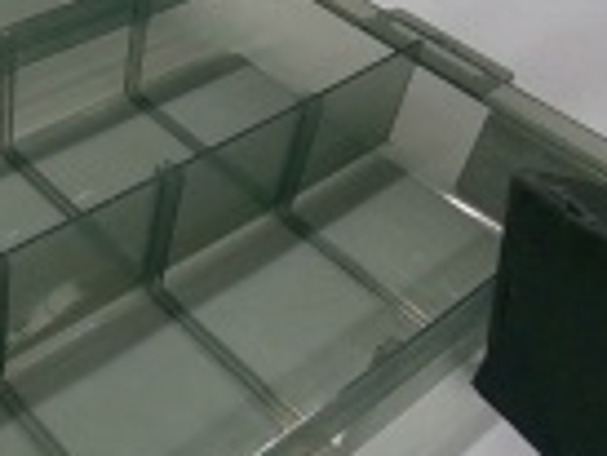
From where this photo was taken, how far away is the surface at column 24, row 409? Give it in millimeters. approximately 210 millimeters
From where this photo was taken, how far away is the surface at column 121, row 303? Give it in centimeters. approximately 23.8 centimeters
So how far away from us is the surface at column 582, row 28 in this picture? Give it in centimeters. approximately 39.1 centimeters
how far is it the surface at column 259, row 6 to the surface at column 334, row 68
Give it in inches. approximately 1.3 inches
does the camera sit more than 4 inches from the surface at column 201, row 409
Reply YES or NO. YES
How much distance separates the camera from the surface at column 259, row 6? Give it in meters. approximately 0.308 meters
